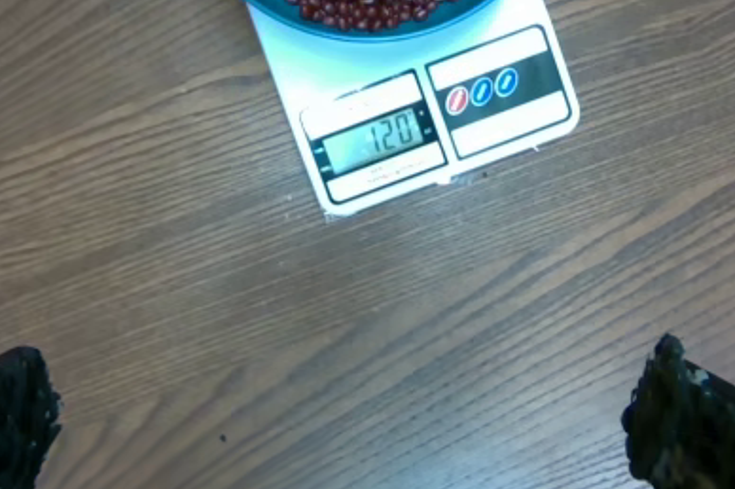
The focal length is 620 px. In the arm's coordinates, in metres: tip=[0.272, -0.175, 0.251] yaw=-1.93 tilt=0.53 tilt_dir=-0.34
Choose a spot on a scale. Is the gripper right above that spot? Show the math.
Scale: at (413, 118)
Where the gripper would land: (356, 257)
Error right in the picture ≈ 0.032 m
Error up in the picture ≈ 0.077 m
Picture right, in the arm's axes = (cos(yaw), sin(yaw)) = (cos(-1.93), sin(-1.93)) = (-0.352, -0.936)
Picture up, in the arm's axes = (-sin(yaw), cos(yaw)) = (0.936, -0.352)
Move = error right × picture right + error up × picture up = 0.032 × (-0.352, -0.936) + 0.077 × (0.936, -0.352) = (0.061, -0.057) m
Target = tip + move = (0.272, -0.175) + (0.061, -0.057) = (0.333, -0.232) m
Length of the move = √(0.061² + (-0.057)²) = 0.083 m
Lined up (within 0.02 m)? 0.083 ≥ 0.02, so no
